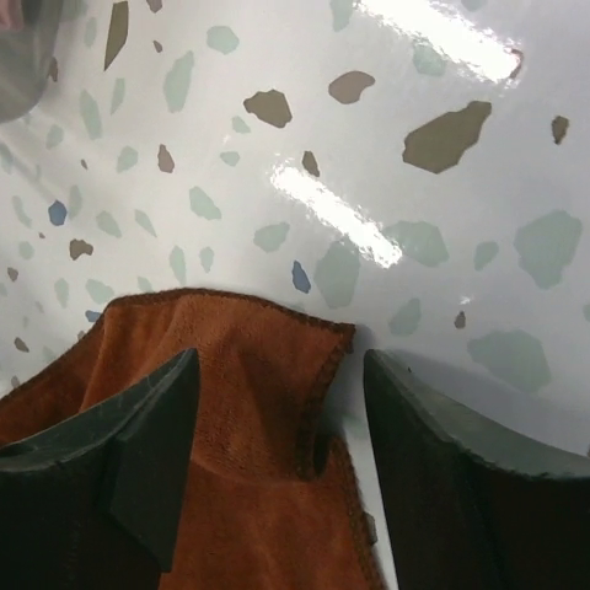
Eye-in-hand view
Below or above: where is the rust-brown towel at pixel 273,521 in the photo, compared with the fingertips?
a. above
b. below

b

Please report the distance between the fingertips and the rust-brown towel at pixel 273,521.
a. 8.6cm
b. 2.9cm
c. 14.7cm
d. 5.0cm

a

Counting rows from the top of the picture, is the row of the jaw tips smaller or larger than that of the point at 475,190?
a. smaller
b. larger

b

